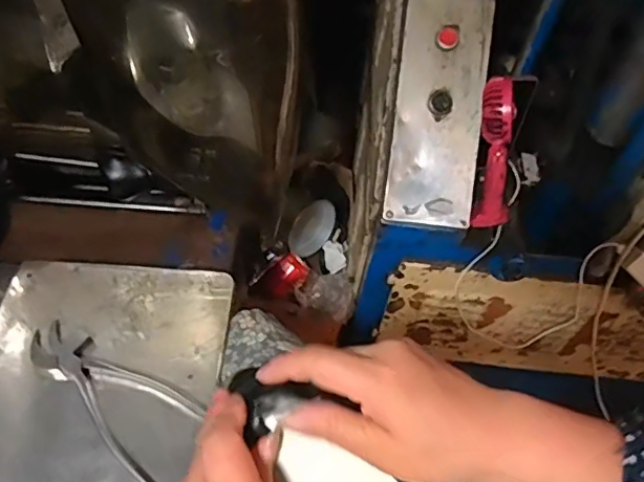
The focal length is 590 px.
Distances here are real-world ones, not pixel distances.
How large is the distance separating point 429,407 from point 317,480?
0.087m

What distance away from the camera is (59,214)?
0.754 m

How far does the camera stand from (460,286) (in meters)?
0.934

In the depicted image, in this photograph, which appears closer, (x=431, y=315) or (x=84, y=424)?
(x=84, y=424)

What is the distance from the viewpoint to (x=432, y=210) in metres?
0.845

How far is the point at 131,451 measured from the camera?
49.6 centimetres

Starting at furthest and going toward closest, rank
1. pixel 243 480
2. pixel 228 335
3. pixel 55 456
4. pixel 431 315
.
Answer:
1. pixel 431 315
2. pixel 228 335
3. pixel 55 456
4. pixel 243 480

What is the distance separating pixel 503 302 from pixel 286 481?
70.4 cm

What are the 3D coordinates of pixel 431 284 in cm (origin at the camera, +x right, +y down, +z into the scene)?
(17.6, 7.0, 94.4)

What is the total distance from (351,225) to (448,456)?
2.752ft

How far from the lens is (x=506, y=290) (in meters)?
0.955

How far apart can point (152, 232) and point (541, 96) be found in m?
0.780

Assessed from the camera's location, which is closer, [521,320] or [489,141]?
[489,141]

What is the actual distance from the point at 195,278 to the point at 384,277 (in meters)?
0.409

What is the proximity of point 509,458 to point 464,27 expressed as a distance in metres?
0.673

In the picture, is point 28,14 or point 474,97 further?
point 474,97

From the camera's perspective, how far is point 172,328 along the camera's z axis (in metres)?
0.577

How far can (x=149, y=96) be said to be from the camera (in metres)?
0.620

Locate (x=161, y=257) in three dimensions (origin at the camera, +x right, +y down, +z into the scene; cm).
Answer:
(-19.1, 1.9, 69.6)

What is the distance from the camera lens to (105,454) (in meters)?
0.490

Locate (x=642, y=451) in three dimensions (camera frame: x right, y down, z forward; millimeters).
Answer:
(175, 115, 321)

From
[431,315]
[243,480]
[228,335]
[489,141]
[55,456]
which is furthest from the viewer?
[431,315]

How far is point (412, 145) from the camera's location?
33.28 inches
